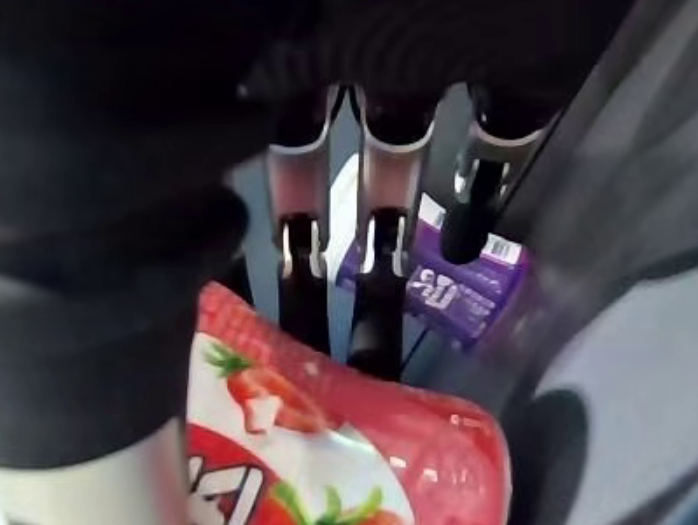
The spot at (175, 508) — depth?
71mm
Please tell me the depth of the spot at (359, 37) as seen from the camera.
70mm
What's the difference between how far the spot at (429, 128) is and how far the spot at (336, 478) is from the camera?
57mm
farther from camera: the spot at (585, 391) or the spot at (576, 77)?
the spot at (585, 391)
What's the range from the camera to the spot at (51, 520)?
63mm
